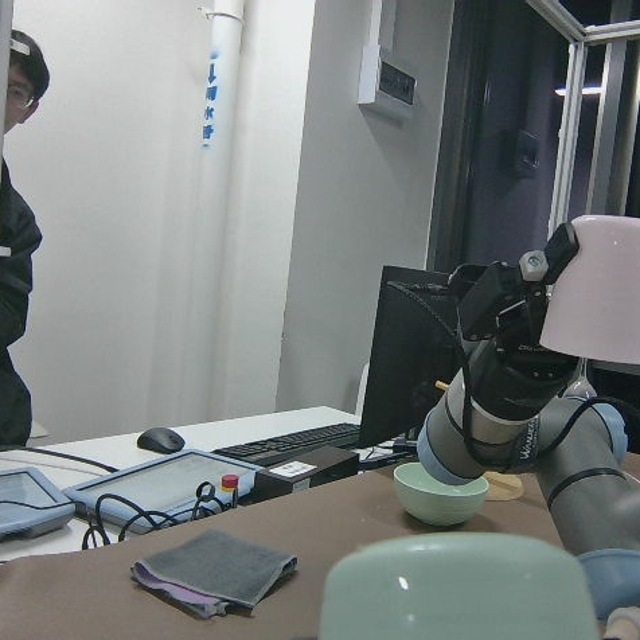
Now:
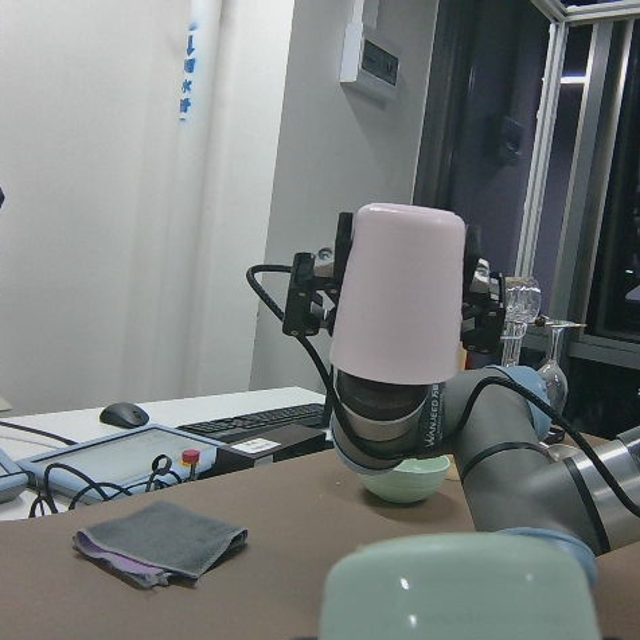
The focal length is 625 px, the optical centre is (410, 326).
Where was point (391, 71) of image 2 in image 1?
[408, 91]
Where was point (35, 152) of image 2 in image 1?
[64, 182]
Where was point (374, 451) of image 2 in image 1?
moved
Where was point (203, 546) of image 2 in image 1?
[256, 574]
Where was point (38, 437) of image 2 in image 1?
[79, 465]
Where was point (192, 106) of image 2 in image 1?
[215, 133]
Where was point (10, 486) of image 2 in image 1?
[58, 515]
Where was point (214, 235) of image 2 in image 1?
[238, 258]
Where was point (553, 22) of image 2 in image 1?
[572, 42]
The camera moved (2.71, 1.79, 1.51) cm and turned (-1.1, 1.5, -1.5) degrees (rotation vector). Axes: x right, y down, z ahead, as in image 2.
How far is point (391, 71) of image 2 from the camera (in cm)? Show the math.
Match in image 1: (408, 91)
Lens distortion: small
Without the rotation = (408, 91) rotated by (1.1, -1.5, 1.5) degrees = (398, 77)
Disparity in x = 398 - 391 = 7 px, too small to triangulate
Depth by eye ≈ 278.9 cm
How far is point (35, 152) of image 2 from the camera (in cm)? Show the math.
Match in image 1: (64, 182)
Lens distortion: small
Without the rotation = (64, 182) rotated by (1.1, -1.5, 1.5) degrees = (45, 158)
Disparity in x = 45 - 35 = 10 px
Pixels from centre = 45 - 410 = -365 px
Depth = (focal length * move right - pixels from centre * move ahead) / disparity = (625 * 2.71 - (-365) * 1.51) / 10 = (1693.75 - (-551.15)) / 10 = 2244.9 / 10 = 224.5 cm
